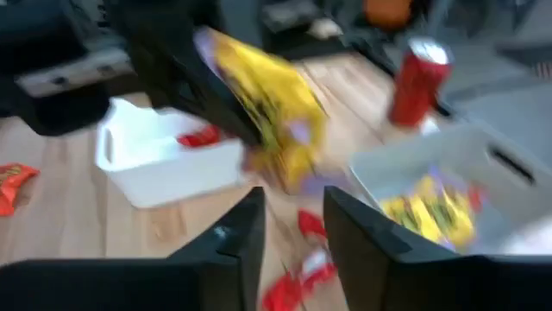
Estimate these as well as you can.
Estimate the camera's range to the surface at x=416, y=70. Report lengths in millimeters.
It's about 392 millimeters away.
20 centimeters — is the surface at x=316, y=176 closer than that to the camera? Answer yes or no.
no
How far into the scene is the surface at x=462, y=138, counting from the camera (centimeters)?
Around 35.8 centimeters.
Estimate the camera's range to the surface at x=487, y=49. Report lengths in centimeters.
265.4 centimeters or so.
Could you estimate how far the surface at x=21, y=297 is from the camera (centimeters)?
Looks like 3.5 centimeters.
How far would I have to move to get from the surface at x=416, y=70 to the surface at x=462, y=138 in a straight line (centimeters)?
Just about 11.2 centimeters.
